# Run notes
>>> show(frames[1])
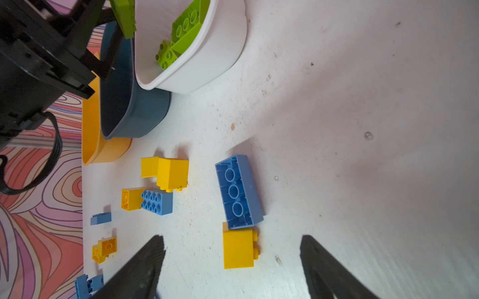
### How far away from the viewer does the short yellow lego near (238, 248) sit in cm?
15.9

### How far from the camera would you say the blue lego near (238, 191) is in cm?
16.3

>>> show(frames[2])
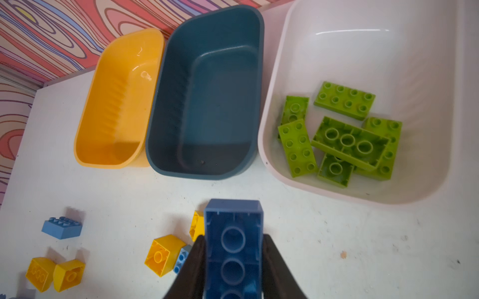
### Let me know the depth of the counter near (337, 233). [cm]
20.1

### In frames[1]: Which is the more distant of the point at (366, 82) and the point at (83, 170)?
point at (83, 170)

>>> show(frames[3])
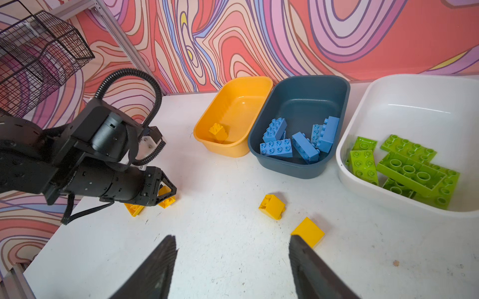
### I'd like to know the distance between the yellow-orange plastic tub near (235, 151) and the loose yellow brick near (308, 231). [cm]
21.1

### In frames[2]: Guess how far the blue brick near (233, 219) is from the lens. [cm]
8.5

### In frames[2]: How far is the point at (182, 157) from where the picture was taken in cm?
29.2

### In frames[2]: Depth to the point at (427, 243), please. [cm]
17.5

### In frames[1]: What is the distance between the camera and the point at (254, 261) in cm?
17.2

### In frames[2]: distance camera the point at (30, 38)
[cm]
42.1

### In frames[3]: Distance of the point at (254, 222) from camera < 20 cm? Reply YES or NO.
NO

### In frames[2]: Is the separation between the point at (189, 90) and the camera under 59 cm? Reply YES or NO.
YES

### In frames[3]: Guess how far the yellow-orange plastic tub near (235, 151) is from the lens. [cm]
39.7

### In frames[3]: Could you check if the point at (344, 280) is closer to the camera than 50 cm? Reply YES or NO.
YES

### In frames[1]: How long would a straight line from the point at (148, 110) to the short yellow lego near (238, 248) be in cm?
22.7

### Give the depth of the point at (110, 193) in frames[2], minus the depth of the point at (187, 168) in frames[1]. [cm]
8.5

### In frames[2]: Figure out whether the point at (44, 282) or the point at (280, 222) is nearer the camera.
point at (280, 222)

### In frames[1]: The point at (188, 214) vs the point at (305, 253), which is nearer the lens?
point at (305, 253)

